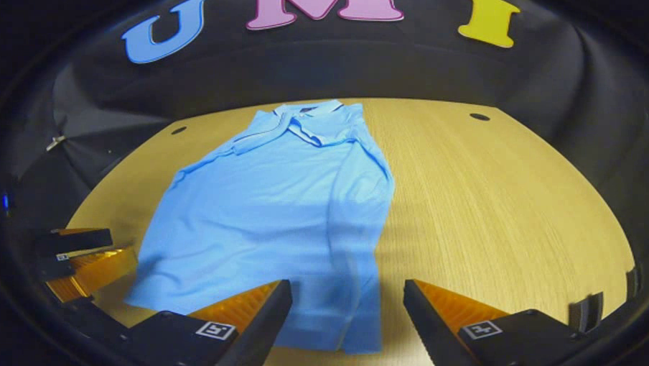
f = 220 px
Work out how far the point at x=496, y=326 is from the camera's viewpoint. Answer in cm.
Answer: 4.6 cm.
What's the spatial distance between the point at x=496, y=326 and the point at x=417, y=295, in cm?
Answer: 6.3 cm.
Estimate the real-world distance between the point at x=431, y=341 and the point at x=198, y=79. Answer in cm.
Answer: 81.4 cm.
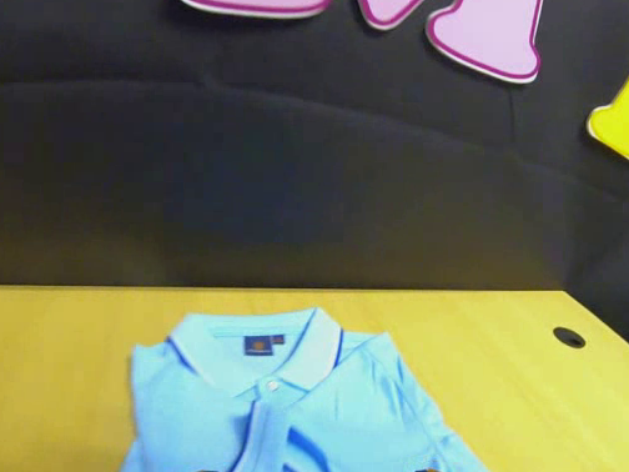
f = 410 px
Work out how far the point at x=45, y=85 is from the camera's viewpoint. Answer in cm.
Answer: 24.6 cm.
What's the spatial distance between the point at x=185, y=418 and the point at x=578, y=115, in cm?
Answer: 54.2 cm.
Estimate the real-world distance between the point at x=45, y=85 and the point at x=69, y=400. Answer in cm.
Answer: 28.1 cm.
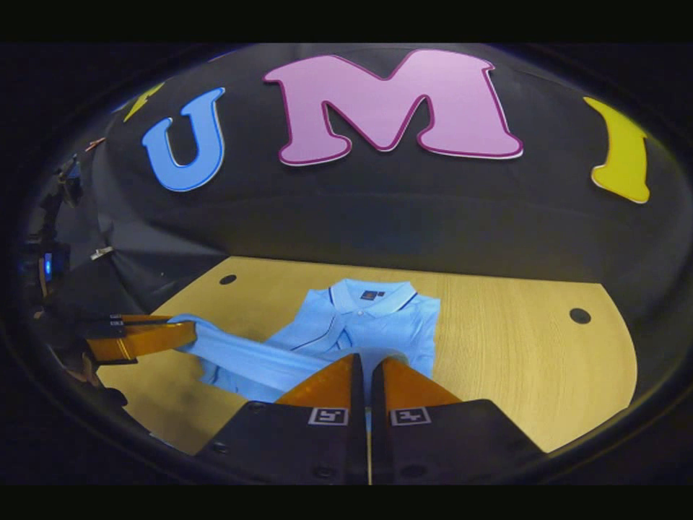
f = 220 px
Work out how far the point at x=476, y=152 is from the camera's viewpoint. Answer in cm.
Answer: 24.2 cm.
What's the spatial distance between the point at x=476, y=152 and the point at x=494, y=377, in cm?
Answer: 41.3 cm.
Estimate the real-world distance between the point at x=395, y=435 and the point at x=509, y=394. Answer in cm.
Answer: 34.3 cm.
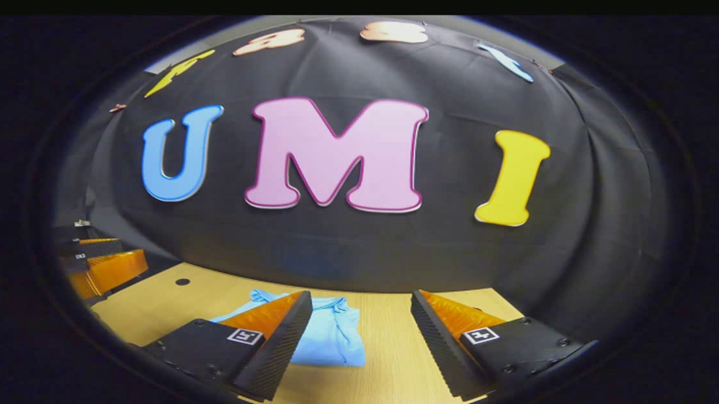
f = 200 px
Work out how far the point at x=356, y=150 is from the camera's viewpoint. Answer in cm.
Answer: 35.3 cm.
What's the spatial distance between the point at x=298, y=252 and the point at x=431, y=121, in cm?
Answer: 43.7 cm.
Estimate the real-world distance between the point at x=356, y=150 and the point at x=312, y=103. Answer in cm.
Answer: 14.1 cm.
